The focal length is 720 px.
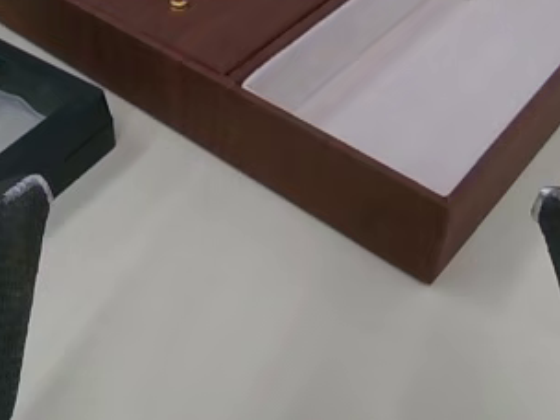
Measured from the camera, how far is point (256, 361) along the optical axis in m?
0.160

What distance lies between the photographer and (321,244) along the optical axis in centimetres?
18.1

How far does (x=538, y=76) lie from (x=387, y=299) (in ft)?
0.309

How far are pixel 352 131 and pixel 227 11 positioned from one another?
4.9cm

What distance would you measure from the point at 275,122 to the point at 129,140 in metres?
0.053

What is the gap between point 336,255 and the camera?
17.9 cm

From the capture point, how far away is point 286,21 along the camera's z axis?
0.196 m

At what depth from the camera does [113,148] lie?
202 mm

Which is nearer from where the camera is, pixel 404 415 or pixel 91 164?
pixel 404 415

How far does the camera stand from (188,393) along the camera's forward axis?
0.154 meters

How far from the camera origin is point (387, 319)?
0.548ft

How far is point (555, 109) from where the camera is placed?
19.3 cm

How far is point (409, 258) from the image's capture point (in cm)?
17.0

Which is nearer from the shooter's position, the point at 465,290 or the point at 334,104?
the point at 465,290

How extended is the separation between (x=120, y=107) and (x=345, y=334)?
0.323ft

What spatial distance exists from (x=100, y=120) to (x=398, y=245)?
0.086 meters

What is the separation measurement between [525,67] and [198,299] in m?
0.125

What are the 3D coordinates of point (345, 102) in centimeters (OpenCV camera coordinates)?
(1.9, -3.1, 20.9)

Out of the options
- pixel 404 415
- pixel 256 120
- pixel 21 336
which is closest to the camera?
pixel 21 336

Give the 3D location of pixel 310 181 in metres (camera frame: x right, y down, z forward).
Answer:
(0.007, -0.007, 0.177)

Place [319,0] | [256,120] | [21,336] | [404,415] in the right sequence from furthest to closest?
[319,0] > [256,120] > [404,415] > [21,336]

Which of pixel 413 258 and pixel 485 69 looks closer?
pixel 413 258

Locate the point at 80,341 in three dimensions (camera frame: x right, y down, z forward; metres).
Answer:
(-0.045, 0.030, 0.162)
